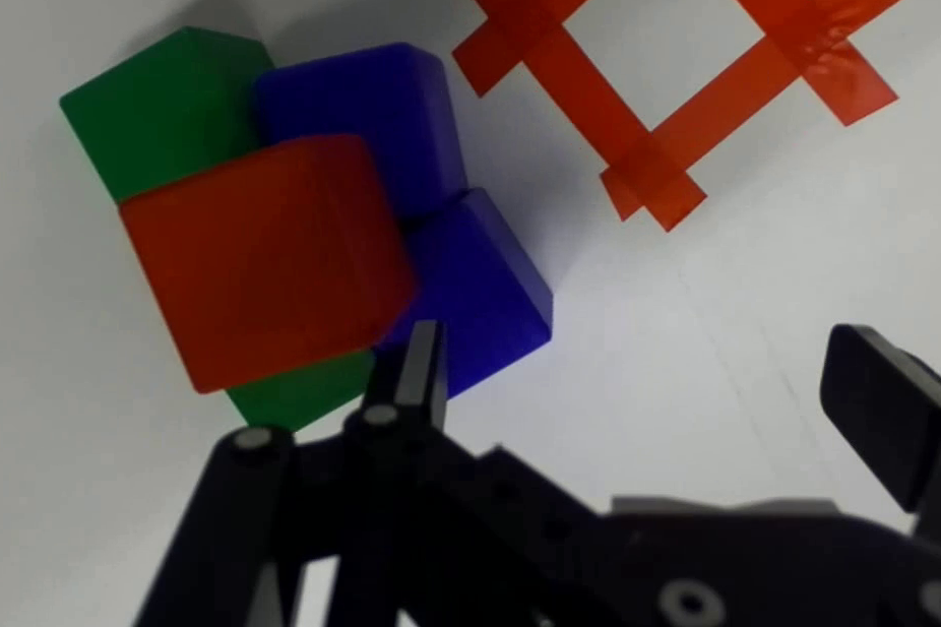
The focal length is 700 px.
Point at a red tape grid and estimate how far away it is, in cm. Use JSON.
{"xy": [807, 23], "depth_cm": 22.9}
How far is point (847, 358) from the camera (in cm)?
15.1
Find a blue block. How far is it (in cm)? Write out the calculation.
Position in the image: (487, 295)
Edge pixels: (408, 233), (498, 369)
Apparent size = √((498 − 408)² + (369 − 233)²) = 163 px
True size ≈ 4.9 cm
Depth = focal length × true size / apparent size = 700 × 4.9 / 163 = 21.0 cm
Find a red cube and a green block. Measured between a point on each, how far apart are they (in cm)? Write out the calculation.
Red cube: pixel (265, 237), depth ≈ 15.8 cm
Green block: pixel (162, 115), depth ≈ 20.5 cm
Gap in the image plane ≈ 6.0 cm
Depth gap = 20.5 − 15.8 = 4.7 cm
Distance = √(gap in the image plane² + depth gap²) = √(6.0² + 4.7²) = 7.6 cm
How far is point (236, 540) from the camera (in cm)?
8.6
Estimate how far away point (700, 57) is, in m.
0.234
